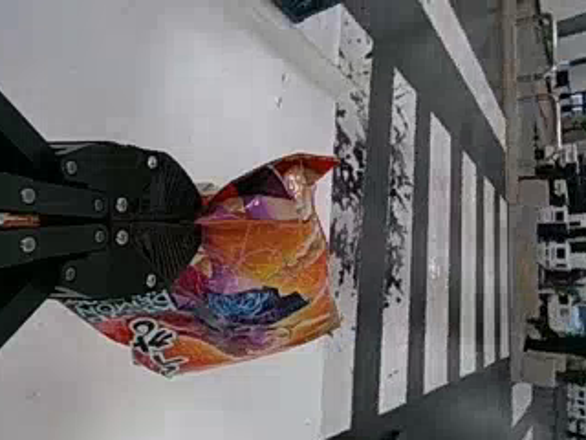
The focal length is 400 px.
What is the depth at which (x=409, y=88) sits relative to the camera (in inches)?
113.53

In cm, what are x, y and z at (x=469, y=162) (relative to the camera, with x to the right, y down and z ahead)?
(190.4, -62.3, 413.5)

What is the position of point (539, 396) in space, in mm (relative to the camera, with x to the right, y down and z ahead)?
(4902, 3529, 7505)

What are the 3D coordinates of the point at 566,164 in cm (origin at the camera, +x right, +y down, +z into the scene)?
(546.1, -111.7, 746.9)

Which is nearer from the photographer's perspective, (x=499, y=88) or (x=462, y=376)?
(x=462, y=376)

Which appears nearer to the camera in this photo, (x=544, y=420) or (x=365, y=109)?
(x=365, y=109)

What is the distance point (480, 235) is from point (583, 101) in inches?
440.11

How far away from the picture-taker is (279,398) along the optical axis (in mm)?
523

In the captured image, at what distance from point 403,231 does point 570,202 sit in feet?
24.942

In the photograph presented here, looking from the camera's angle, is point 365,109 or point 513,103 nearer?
point 365,109

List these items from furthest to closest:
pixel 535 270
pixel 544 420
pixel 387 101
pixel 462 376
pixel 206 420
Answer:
1. pixel 544 420
2. pixel 535 270
3. pixel 462 376
4. pixel 387 101
5. pixel 206 420

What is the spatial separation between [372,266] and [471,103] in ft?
9.911

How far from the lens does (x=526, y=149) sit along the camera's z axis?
6.379 m

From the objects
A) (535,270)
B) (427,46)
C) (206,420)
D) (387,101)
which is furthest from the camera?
(535,270)

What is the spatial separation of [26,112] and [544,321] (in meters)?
8.877

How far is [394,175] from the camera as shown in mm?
2620

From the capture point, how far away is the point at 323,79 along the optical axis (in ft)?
2.040

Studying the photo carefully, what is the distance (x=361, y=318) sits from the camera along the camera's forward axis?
7.168 feet

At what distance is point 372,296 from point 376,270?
15.7cm

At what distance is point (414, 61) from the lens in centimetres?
300.1

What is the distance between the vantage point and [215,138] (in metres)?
0.463

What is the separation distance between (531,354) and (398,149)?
4.566 metres

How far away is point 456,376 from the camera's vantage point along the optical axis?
3.456 metres
